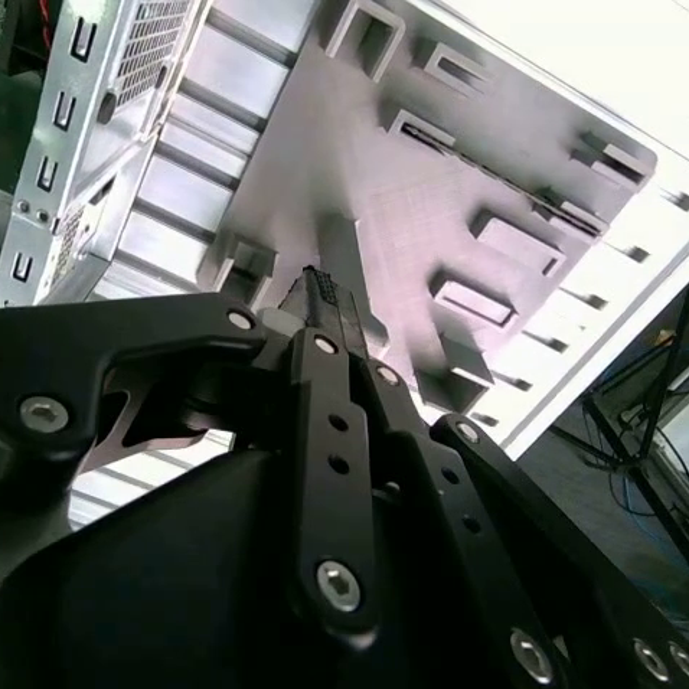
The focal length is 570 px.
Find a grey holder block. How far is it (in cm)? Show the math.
Position in the image: (512, 241)
Edge pixels: (475, 221), (559, 268)
Size in the image = √((559 − 475)² + (268 − 221)²) = 96 px
Actual size ≈ 6.3 cm
Distance from the camera = focal length × actual size ÷ size in the image = 570 × 6.3 ÷ 96 = 37.4 cm
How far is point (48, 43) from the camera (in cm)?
17.3
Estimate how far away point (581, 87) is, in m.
0.32
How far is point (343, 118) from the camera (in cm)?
33.0
